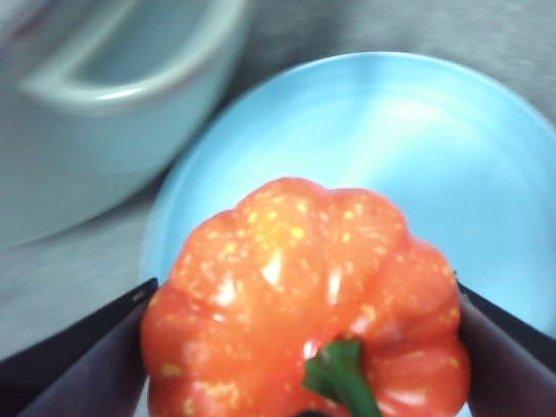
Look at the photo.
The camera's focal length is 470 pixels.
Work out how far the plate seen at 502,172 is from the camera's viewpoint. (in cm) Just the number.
22.4

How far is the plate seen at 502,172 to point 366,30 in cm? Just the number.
10.5

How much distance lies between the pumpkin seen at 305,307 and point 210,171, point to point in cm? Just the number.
15.5

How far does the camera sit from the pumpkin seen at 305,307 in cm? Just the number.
9.1

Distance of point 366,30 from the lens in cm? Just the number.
25.3

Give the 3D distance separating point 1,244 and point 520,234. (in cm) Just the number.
23.7

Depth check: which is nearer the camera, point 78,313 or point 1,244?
point 1,244

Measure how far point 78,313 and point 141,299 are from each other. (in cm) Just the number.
15.6

